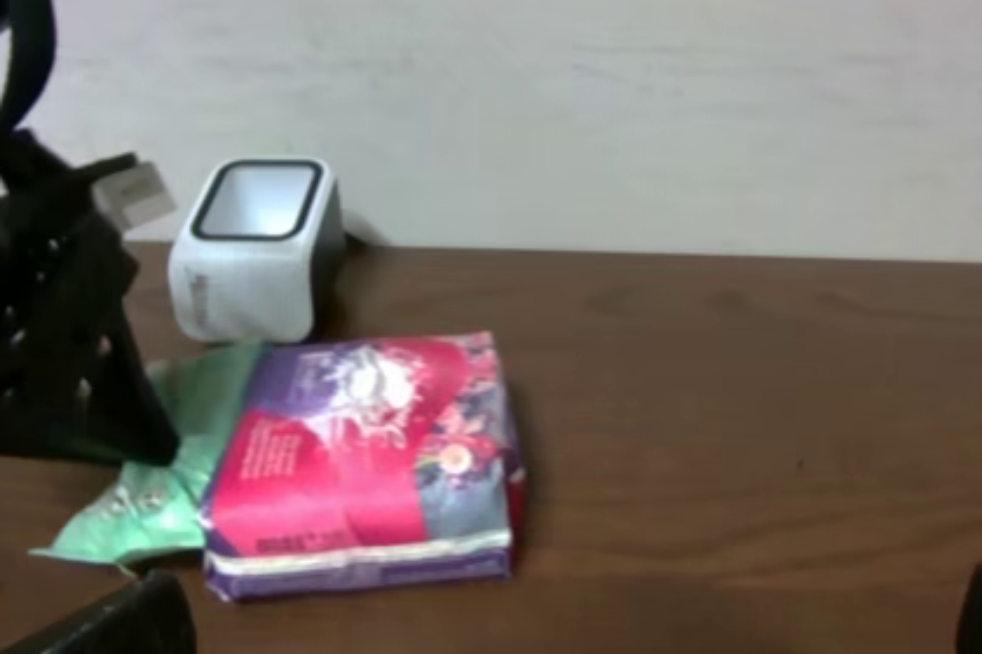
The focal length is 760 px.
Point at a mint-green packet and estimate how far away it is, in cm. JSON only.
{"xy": [137, 523], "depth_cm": 30.1}
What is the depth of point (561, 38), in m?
0.527
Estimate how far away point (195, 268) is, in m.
0.449
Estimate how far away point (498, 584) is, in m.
0.316
